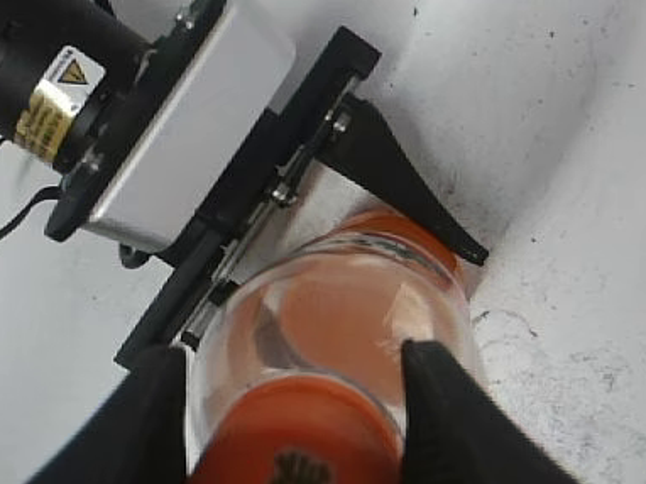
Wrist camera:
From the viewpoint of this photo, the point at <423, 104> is 33.0 cm away.
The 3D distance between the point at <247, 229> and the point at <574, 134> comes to 13.3 cm.
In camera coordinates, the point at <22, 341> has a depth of 38.1 cm.
